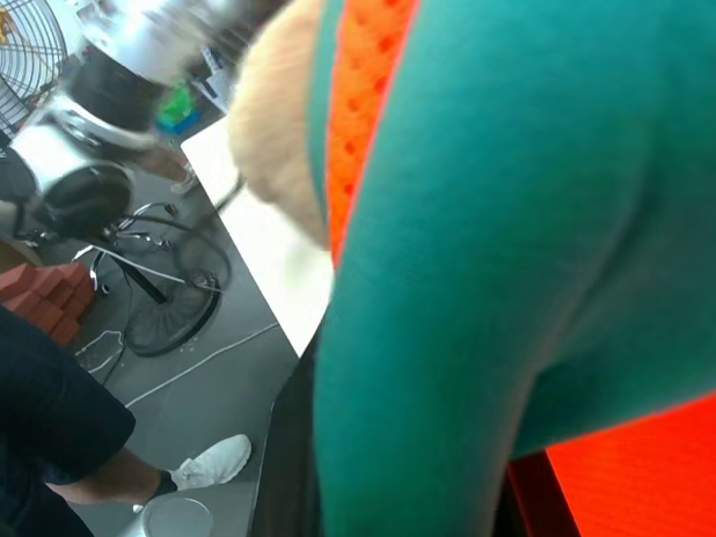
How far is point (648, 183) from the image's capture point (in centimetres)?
5.2

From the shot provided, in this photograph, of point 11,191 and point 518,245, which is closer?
point 518,245

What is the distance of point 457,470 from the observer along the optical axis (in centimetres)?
5.2

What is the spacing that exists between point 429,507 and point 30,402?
0.770 m

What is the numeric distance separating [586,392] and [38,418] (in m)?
0.795

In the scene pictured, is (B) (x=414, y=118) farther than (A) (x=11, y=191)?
No

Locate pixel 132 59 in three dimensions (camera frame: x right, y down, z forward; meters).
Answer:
(-0.139, -0.130, 0.279)

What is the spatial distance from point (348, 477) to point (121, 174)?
0.323 m

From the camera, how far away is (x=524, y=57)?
48 millimetres

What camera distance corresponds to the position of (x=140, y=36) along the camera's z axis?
0.272m

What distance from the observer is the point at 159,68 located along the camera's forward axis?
0.286 m

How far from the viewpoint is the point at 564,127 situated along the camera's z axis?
0.161ft

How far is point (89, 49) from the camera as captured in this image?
0.282 metres

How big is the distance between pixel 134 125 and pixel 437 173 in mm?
314

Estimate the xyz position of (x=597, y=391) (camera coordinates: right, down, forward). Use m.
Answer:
(0.032, 0.017, 0.062)

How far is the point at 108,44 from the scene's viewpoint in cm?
27.4

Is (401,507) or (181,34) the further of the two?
(181,34)

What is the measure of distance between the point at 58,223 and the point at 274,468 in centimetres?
32.5

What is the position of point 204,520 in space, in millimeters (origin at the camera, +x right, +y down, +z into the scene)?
(-125, 205, 367)

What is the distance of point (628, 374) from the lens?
61mm

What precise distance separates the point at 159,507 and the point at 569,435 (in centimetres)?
40.1
